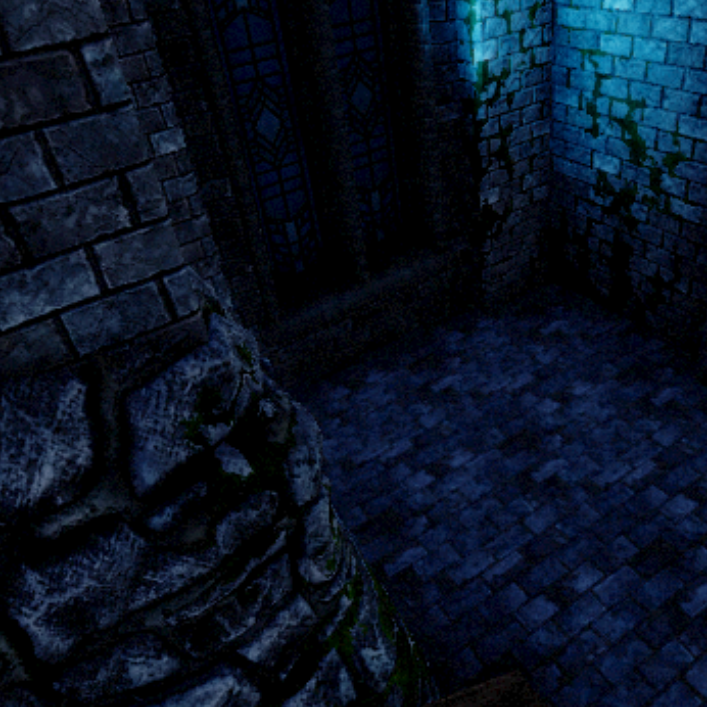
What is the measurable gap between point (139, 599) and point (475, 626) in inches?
116

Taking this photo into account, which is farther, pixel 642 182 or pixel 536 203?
pixel 536 203

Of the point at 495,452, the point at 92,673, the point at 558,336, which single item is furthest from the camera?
the point at 558,336

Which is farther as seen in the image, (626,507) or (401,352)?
(401,352)

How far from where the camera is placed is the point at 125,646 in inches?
99.0

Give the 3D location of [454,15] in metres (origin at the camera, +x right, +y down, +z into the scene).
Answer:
(0.96, -3.19, 5.90)

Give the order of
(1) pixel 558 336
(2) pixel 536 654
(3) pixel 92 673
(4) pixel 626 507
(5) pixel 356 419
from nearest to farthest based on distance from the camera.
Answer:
(3) pixel 92 673 → (2) pixel 536 654 → (4) pixel 626 507 → (5) pixel 356 419 → (1) pixel 558 336

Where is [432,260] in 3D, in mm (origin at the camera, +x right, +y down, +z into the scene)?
(878, -1036, 7054)

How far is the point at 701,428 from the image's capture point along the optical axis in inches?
227

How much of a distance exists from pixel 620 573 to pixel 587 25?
16.0 feet

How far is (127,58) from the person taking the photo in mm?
4531

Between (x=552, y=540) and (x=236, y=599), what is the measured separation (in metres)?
3.19

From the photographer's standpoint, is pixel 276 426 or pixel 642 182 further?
pixel 642 182

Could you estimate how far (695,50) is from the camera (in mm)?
5106

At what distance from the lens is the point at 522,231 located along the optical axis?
7.30 metres

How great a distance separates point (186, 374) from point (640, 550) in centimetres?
401

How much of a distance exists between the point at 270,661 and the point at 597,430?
4042mm

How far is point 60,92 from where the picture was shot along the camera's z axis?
1.82 metres

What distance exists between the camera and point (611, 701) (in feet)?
13.6

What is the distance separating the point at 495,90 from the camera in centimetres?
619

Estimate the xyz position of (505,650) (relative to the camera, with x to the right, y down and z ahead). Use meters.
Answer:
(1.04, 1.99, 4.51)

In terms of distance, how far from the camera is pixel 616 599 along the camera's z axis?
4658 millimetres

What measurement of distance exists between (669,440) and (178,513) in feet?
15.6
